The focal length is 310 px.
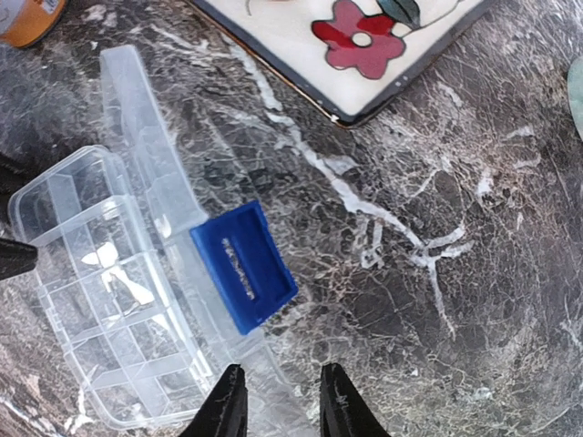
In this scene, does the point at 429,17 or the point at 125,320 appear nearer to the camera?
the point at 429,17

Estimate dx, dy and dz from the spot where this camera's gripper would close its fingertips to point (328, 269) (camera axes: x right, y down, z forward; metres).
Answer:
(0.019, -0.030, 0.038)

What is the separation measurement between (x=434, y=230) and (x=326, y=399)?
0.090m

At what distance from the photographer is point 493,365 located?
5.35 inches

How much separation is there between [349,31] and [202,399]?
0.606 ft

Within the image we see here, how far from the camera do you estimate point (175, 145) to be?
0.129m

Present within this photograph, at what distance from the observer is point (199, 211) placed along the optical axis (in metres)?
0.130

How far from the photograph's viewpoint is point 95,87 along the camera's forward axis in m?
0.127

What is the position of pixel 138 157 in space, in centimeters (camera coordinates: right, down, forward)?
(-6.5, -2.8, 12.9)

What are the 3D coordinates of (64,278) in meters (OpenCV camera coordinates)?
(-0.112, 0.030, 0.131)

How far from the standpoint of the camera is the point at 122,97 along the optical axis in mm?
127

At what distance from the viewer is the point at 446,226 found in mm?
132

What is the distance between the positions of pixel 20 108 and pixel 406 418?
276mm

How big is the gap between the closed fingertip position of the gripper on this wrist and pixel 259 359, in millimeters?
44

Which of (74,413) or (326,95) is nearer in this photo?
(326,95)

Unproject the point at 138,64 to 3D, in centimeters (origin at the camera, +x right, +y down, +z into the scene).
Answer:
(-6.9, -7.4, 12.6)

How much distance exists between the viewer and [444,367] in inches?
5.33

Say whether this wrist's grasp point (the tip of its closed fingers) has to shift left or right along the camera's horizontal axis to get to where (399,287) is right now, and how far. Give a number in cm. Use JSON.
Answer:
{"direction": "right", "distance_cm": 5.2}

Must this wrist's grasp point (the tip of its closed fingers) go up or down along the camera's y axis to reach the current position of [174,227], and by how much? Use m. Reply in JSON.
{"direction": "up", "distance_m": 0.048}

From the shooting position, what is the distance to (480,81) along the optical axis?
12.8 centimetres

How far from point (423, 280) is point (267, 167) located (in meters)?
0.087

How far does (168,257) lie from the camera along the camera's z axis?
5.15 inches

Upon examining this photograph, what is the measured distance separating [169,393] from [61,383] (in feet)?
0.242

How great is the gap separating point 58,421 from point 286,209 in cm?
19.8

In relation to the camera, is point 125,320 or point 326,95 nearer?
point 326,95
